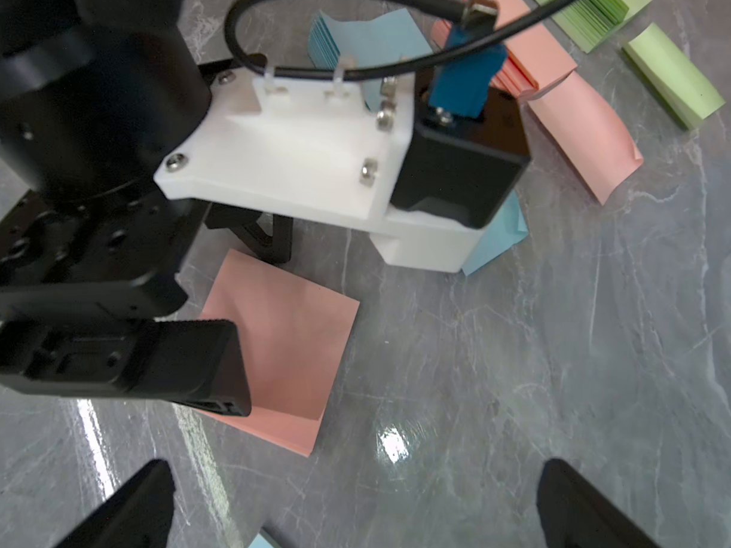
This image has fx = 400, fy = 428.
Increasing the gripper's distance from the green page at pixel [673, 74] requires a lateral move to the left.
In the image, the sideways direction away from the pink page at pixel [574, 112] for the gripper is left.
